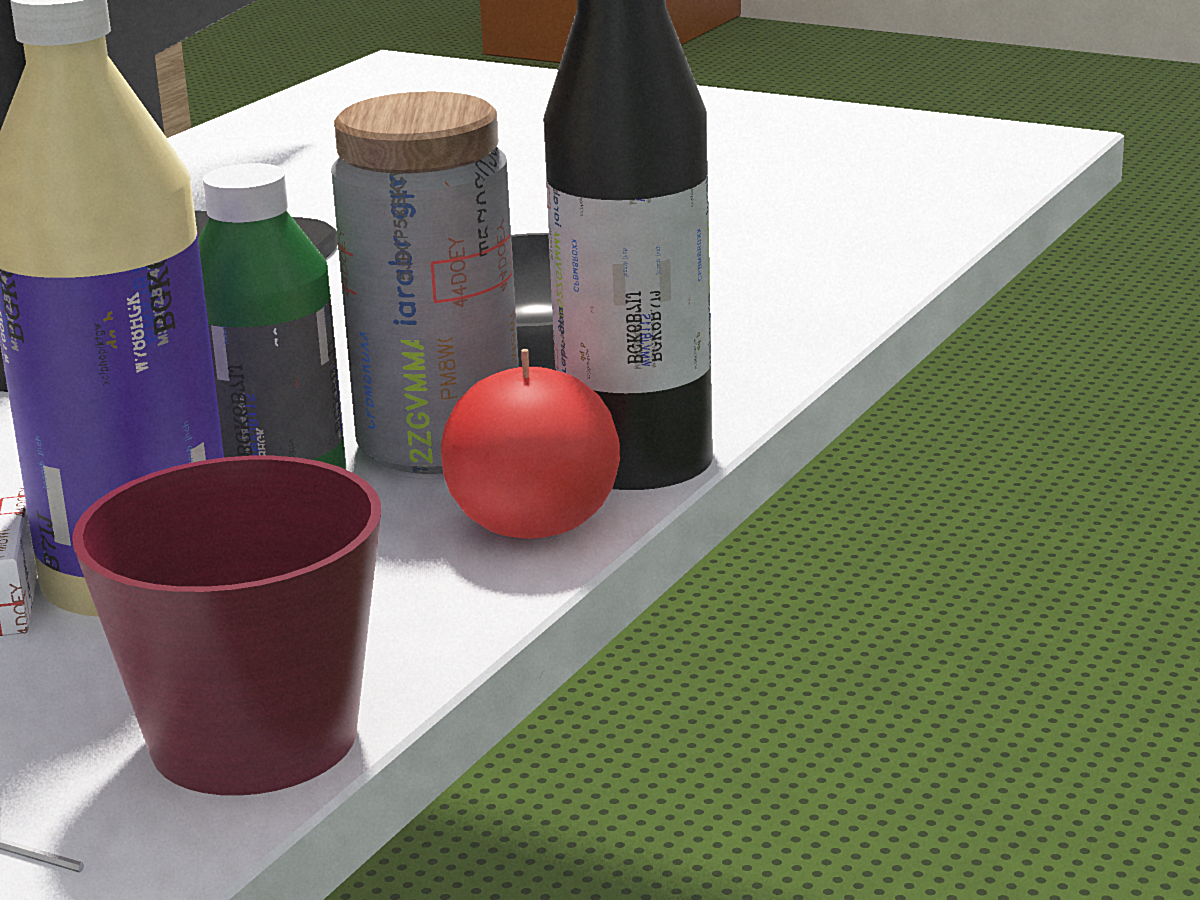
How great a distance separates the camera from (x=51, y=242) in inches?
27.96

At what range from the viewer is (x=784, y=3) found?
408.5cm

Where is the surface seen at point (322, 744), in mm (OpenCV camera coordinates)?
(-83, 88, 665)

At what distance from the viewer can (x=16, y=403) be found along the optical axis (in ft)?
2.454

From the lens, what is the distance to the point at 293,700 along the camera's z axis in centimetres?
64.7

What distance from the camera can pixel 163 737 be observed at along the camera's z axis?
65.8 cm

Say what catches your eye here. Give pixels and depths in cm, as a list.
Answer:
- bottle (94, 288): 71.7 cm
- cup (242, 647): 63.0 cm

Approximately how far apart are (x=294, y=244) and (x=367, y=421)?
0.261ft

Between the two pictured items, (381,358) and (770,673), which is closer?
(381,358)

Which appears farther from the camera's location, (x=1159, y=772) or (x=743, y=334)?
(x=1159, y=772)

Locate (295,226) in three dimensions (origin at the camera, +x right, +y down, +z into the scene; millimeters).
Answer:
(-113, -83, 826)

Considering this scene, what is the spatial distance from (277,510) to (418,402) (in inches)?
5.99

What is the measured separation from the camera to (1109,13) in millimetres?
3773

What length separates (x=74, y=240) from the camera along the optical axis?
27.94 inches

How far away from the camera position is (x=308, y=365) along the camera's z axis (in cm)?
82.9

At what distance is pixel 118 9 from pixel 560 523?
0.357m

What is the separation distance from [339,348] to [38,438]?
256 mm

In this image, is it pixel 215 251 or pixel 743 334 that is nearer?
pixel 215 251
